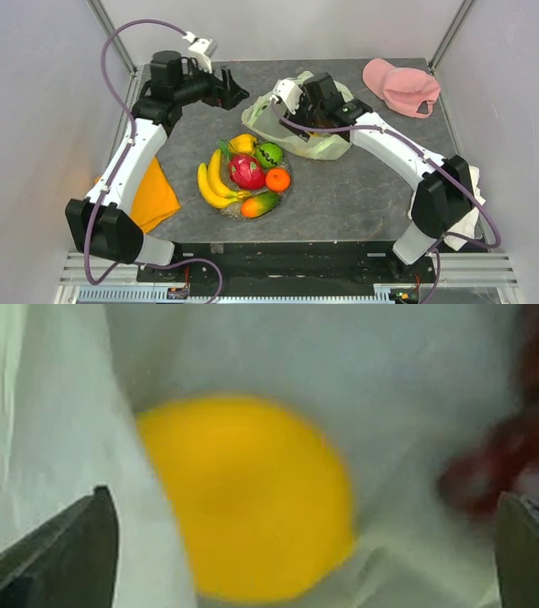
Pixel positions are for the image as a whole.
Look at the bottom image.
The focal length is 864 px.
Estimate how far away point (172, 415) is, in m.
0.282
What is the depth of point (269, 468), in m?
0.273
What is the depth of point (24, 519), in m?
0.203
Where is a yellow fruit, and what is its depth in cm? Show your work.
Position in the image: (252, 494)
Edge pixels: (222, 396), (297, 596)
Span in the image = sqrt((297 - 222)**2 + (596 - 396)**2) = 214 px
Physical span ~ 7.0 cm
Depth = focal length * physical span / span in the image = 864 * 7.0 / 214 = 28.3 cm
